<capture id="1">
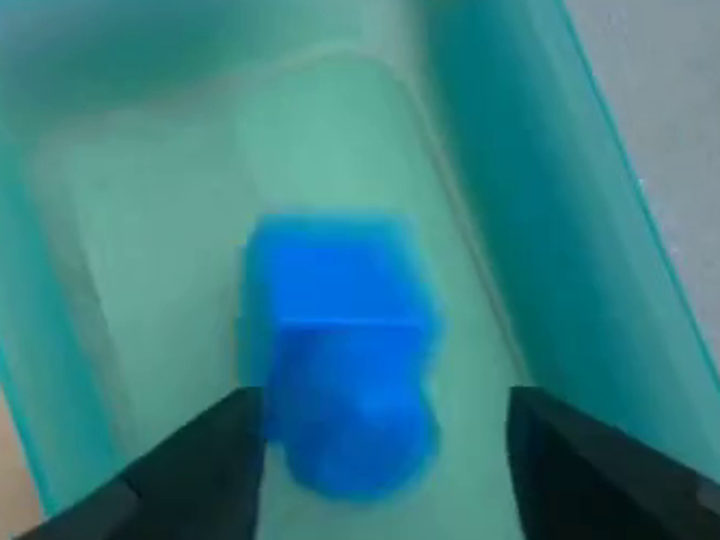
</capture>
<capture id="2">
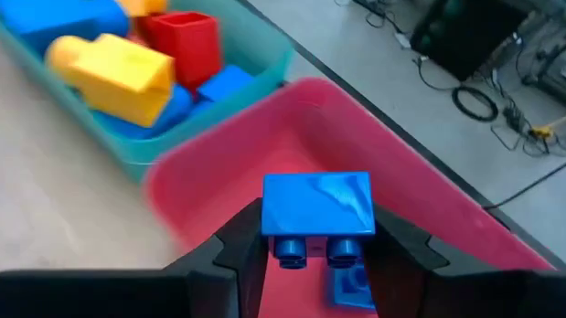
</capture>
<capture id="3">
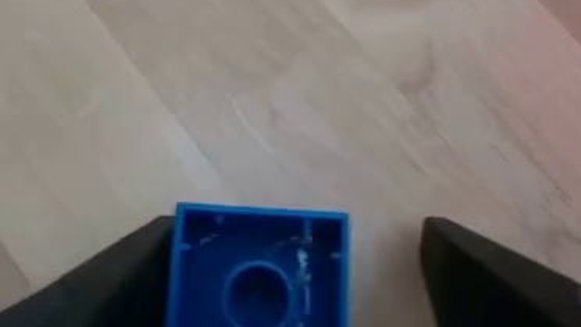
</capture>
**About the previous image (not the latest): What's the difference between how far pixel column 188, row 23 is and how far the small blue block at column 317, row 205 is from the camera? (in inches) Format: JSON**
{"answer_in": 4.1}

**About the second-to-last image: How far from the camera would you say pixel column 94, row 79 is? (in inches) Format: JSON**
{"answer_in": 5.7}

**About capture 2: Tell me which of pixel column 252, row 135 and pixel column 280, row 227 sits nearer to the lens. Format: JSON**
{"answer": "pixel column 280, row 227"}

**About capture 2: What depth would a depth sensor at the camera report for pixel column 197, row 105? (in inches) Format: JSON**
{"answer_in": 7.9}

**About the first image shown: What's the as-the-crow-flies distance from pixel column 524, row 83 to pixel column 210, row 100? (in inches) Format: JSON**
{"answer_in": 3.3}

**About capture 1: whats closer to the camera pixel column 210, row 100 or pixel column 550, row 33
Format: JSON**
{"answer": "pixel column 550, row 33"}

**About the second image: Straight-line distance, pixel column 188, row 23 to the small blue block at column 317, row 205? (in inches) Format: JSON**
{"answer_in": 6.2}

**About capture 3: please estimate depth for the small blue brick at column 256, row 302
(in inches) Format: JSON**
{"answer_in": 3.7}

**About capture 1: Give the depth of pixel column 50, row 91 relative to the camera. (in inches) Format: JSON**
{"answer_in": 6.6}

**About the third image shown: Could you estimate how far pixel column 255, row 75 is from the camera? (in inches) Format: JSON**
{"answer_in": 4.7}

